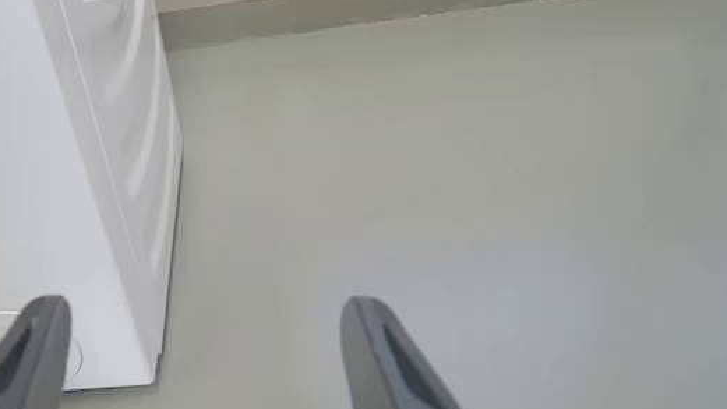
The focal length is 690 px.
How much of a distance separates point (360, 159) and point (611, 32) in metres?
0.48

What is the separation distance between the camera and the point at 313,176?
34.19 inches

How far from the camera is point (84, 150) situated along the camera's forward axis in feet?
1.40

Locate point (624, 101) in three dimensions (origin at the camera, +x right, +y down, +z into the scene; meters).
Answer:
(0.320, -0.131, 0.975)

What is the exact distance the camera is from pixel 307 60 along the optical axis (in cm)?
113.6

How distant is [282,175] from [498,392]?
392 millimetres

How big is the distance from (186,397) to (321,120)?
0.49 meters

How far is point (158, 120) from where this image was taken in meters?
0.71

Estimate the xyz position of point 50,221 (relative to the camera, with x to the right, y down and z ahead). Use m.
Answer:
(-0.217, 0.012, 0.448)

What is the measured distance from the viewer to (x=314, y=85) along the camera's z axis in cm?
106.5

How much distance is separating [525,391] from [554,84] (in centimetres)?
53.5

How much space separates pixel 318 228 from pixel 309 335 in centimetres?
16.3

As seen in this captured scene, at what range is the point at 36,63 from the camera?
376 mm

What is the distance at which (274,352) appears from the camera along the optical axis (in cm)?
63.6

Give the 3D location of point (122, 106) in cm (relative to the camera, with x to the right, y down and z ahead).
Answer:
(-19.7, -8.2, 54.1)

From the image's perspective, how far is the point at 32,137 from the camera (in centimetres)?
40.5

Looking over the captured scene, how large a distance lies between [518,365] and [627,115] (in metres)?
0.45

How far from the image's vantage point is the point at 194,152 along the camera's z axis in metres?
0.92
